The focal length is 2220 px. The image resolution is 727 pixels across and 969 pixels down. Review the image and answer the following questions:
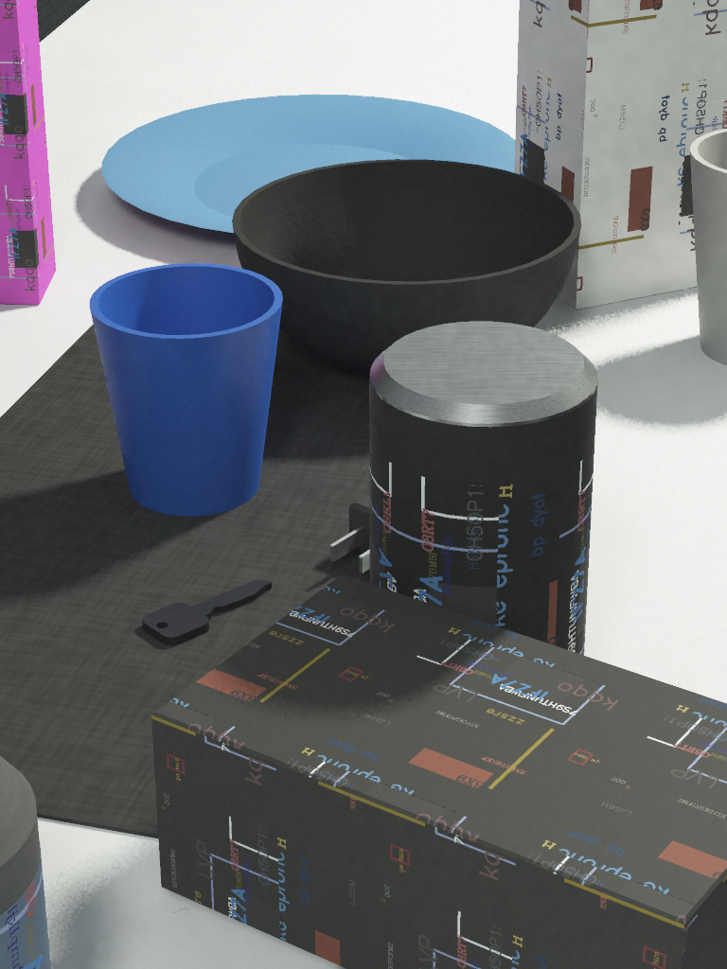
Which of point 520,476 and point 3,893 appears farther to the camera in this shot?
point 520,476

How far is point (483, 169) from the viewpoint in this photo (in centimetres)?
97.0

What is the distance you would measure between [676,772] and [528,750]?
0.126 ft

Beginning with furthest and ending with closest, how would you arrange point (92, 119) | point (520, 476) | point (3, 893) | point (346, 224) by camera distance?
1. point (92, 119)
2. point (346, 224)
3. point (520, 476)
4. point (3, 893)

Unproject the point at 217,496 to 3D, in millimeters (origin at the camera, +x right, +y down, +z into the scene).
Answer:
(-54, 4, 811)

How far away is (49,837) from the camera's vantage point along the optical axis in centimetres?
64.3

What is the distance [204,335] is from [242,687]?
0.659 feet

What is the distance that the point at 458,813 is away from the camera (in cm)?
55.2

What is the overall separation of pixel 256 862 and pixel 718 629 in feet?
0.716

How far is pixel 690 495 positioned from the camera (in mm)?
829

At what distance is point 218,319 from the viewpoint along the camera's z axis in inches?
32.81

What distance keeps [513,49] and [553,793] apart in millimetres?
851

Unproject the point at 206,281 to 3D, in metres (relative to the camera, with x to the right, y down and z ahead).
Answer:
(-0.059, -0.076, 0.830)

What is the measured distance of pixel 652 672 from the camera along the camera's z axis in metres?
0.721

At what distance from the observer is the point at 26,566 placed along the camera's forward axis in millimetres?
781

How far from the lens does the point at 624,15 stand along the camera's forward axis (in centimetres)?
92.9

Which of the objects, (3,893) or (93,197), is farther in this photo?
(93,197)
